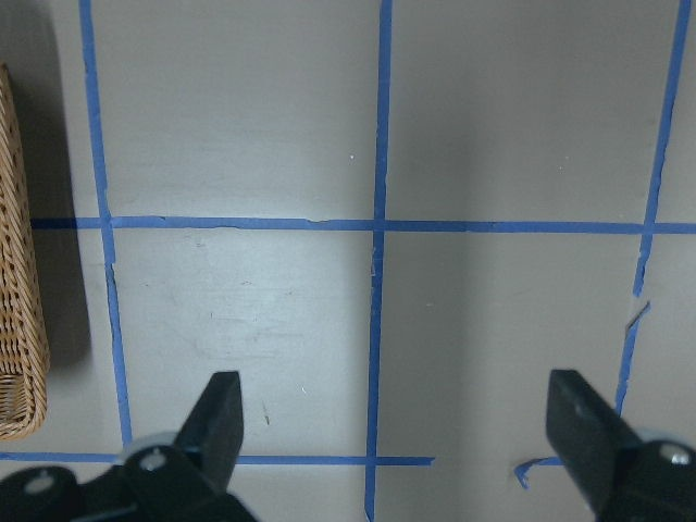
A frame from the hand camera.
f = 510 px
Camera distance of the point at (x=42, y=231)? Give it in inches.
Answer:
17.3
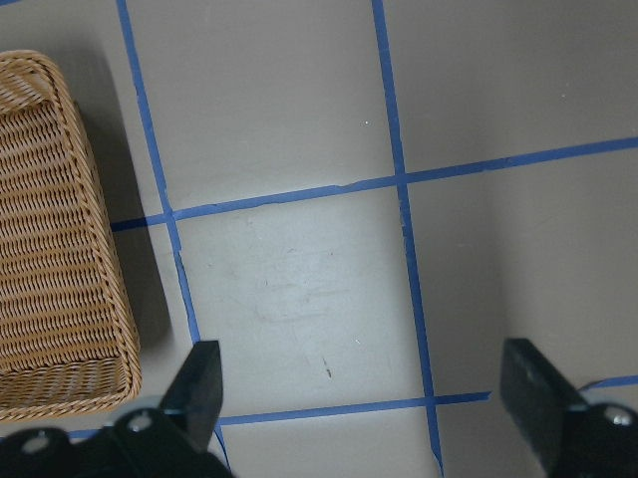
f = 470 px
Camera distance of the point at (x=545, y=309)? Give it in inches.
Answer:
18.0
